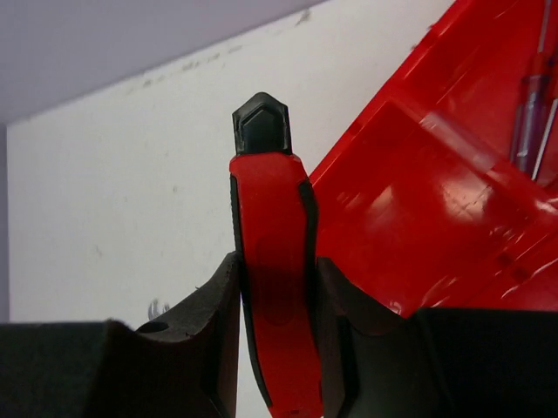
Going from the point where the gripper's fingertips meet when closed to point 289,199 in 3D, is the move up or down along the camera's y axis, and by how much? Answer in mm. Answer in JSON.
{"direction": "up", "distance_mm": 27}

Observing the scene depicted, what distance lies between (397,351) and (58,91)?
23.97 inches

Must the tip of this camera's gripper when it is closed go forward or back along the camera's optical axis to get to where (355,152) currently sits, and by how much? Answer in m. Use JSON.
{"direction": "forward", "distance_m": 0.077}

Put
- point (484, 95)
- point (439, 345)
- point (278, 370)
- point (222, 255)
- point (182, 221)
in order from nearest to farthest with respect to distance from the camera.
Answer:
point (439, 345) < point (278, 370) < point (484, 95) < point (222, 255) < point (182, 221)

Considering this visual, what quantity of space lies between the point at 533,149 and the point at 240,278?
216 mm

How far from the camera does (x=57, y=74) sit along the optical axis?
45.4 centimetres

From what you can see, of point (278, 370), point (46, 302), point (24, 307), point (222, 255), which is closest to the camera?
point (278, 370)

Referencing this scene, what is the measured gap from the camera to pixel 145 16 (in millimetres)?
337

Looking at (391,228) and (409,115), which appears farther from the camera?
(391,228)

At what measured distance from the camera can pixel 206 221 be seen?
386mm

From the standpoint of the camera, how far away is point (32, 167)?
0.604 metres

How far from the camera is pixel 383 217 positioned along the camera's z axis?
27.8cm

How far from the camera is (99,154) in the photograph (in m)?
0.495

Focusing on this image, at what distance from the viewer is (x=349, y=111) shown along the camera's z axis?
0.993 ft

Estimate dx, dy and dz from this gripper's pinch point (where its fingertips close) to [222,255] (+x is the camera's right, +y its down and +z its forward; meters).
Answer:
(-0.064, 0.025, 0.224)

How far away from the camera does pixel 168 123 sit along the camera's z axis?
16.61 inches

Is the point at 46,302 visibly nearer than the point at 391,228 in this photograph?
No

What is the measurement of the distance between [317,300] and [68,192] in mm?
544

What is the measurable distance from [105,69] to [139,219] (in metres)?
0.201

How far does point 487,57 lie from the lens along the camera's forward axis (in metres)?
0.243

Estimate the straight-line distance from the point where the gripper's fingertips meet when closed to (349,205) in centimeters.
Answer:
14.7

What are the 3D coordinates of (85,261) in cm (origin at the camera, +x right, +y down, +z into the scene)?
(-29.7, 7.6, 50.9)

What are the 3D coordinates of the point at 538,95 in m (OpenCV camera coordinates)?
(0.167, -0.076, 0.222)

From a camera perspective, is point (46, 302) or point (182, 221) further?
point (46, 302)

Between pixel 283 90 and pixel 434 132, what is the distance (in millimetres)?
186

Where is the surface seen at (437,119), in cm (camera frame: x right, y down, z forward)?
(8.6, -5.1, 19.0)

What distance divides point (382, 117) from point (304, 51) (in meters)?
0.155
